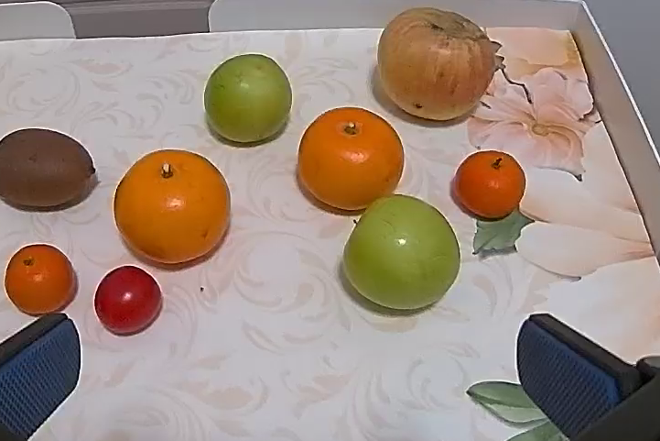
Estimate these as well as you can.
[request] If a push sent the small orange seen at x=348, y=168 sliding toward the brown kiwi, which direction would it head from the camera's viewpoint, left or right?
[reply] left
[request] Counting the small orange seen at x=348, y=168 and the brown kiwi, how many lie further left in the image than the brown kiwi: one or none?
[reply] none
